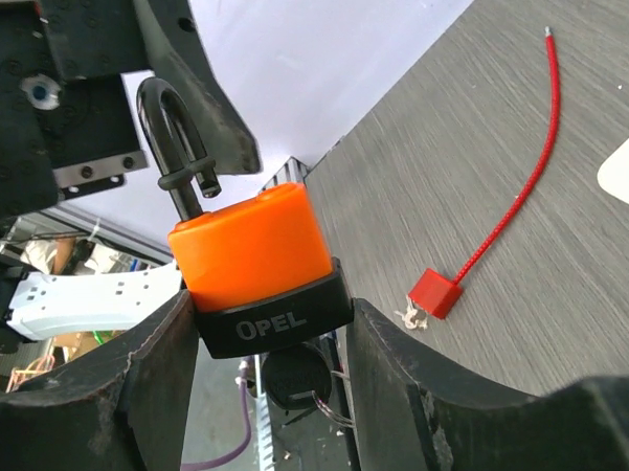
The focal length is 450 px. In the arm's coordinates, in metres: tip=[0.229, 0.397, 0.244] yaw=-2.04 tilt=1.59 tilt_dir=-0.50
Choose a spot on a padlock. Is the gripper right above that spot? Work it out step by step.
Padlock: at (260, 269)
Going straight down, the gripper lands at: (581, 451)
Error right in the image ≈ 0.018 m, ignoring height (the point only appears left of the landing spot because of the viewpoint)
Error up in the image ≈ -0.008 m, ignoring height (the point only appears above the landing spot because of the viewpoint)
Image right, in the arm's axes = (cos(yaw), sin(yaw)) = (cos(-2.04), sin(-2.04)) = (-0.452, -0.892)
Image up, in the arm's axes = (-sin(yaw), cos(yaw)) = (0.892, -0.452)
Move = error right · image right + error up · image up = 0.018 · (-0.452, -0.892) + (-0.008) · (0.892, -0.452) = (-0.015, -0.012) m
New position = tip + move = (0.229, 0.397) + (-0.015, -0.012) = (0.214, 0.385) m
Length of the move = √((-0.015)² + (-0.012)²) = 0.019 m
Lined up (within 0.02 m)? 0.019 < 0.02, so yes
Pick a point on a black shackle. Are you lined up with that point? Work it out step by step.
Black shackle: at (174, 140)
Going straight down, the gripper lands at: (581, 451)
Error right in the image ≈ 0.018 m, ignoring height (the point only appears left of the landing spot because of the viewpoint)
Error up in the image ≈ 0.022 m
Image right, in the arm's axes = (cos(yaw), sin(yaw)) = (cos(-2.04), sin(-2.04)) = (-0.452, -0.892)
Image up, in the arm's axes = (-sin(yaw), cos(yaw)) = (0.892, -0.452)
Move = error right · image right + error up · image up = 0.018 · (-0.452, -0.892) + 0.022 · (0.892, -0.452) = (0.011, -0.026) m
New position = tip + move = (0.229, 0.397) + (0.011, -0.026) = (0.240, 0.371) m
Length of the move = √(0.011² + (-0.026)²) = 0.028 m
Lined up (within 0.02 m)? 0.028 ≥ 0.02, so no
